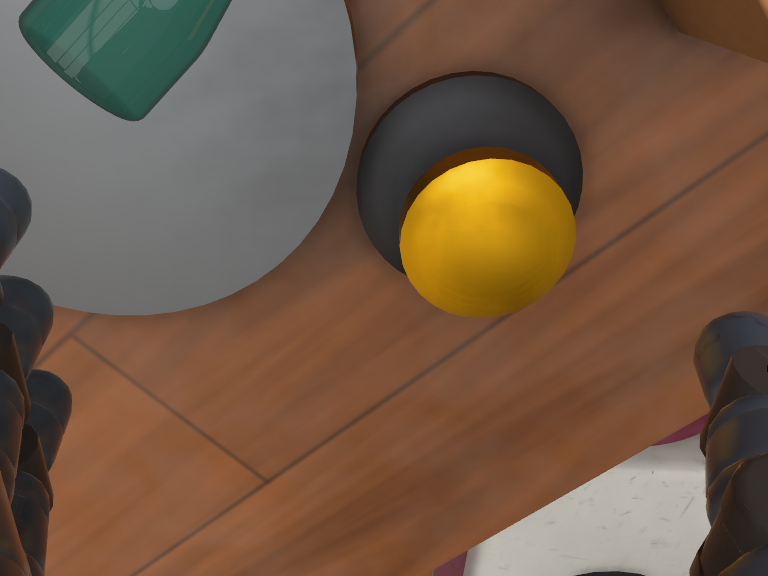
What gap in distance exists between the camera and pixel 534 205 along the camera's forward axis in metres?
0.197

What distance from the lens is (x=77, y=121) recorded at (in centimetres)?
21.9

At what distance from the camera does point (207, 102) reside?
21.6cm

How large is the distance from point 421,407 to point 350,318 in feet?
0.195

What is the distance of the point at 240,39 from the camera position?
0.207 meters

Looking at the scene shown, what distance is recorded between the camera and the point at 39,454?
12.1 cm

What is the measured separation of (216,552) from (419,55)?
0.280 meters

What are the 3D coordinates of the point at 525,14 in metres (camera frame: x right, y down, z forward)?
(0.049, -0.094, 0.225)

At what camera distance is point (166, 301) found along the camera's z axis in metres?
0.253

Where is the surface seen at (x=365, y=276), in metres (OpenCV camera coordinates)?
(-0.008, -0.005, 0.274)

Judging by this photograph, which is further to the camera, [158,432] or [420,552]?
[420,552]

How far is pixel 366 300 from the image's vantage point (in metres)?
0.279

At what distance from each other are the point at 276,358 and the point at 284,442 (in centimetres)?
5.0

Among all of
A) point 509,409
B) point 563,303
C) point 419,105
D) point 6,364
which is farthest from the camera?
point 509,409

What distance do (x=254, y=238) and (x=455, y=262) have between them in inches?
3.12

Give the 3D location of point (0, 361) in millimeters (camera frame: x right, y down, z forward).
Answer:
(-63, 12, 106)

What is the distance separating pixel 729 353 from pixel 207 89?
0.172m

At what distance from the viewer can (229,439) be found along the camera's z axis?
0.317m

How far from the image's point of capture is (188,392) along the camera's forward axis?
302 millimetres

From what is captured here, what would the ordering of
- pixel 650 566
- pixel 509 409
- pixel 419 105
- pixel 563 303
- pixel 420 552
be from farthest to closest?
pixel 650 566 > pixel 420 552 > pixel 509 409 > pixel 563 303 > pixel 419 105

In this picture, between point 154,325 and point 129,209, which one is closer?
point 129,209

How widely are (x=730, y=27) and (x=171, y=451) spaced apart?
288mm

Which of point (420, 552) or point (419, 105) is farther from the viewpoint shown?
point (420, 552)
